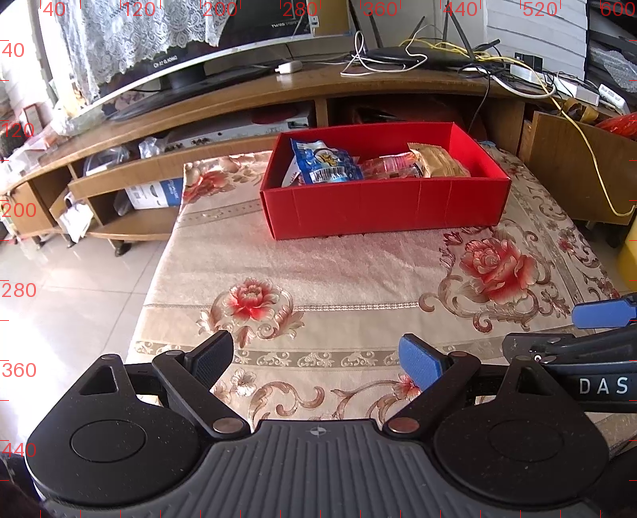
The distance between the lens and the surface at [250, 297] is twenty-nine centimetres.
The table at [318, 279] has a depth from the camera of thirty centimetres.
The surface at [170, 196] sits sixty-nine centimetres from the camera.
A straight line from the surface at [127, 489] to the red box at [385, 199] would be thirty-one centimetres long.
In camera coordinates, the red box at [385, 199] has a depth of thirty centimetres.
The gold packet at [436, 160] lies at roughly thirty-one centimetres from the camera.
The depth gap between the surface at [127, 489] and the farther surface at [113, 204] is seventy centimetres.
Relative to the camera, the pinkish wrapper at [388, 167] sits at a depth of thirty-four centimetres.
